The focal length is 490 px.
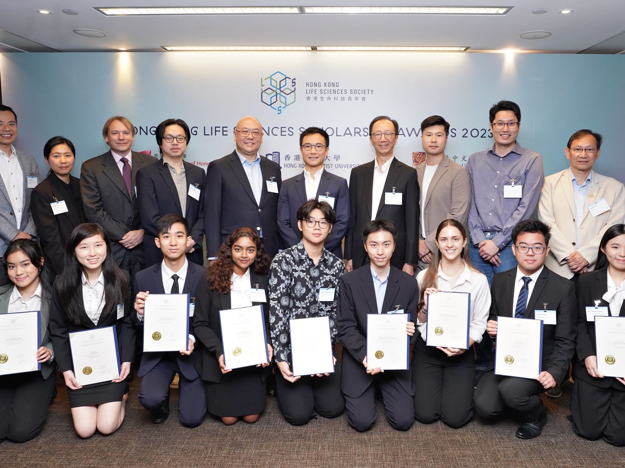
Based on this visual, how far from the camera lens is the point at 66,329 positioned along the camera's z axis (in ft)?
10.5

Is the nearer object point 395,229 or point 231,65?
point 395,229

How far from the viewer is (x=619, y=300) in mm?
3056

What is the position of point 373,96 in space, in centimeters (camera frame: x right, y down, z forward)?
(63, -142, 502)

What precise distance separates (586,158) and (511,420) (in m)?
2.09

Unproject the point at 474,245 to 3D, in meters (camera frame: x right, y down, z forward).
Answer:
(1.36, 0.09, 4.06)

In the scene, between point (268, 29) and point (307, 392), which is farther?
point (268, 29)

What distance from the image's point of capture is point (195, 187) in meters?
4.29

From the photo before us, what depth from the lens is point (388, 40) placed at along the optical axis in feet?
14.9

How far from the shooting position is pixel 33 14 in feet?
12.9

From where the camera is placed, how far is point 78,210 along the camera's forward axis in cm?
443

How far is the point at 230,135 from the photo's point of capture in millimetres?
5148

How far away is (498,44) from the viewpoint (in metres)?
4.68

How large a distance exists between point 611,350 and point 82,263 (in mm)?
3354

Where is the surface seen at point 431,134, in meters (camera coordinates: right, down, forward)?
(1.00, -0.84, 4.09)

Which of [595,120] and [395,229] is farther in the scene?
[595,120]

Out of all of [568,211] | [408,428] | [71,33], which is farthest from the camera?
[71,33]

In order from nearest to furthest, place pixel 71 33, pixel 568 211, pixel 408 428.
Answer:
pixel 408 428 → pixel 568 211 → pixel 71 33

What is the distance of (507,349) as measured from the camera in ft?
9.85

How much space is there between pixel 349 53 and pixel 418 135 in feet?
3.60

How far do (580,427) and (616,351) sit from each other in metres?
0.54

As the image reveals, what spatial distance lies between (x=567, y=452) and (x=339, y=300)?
1630 millimetres

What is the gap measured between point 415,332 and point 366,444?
0.82 m
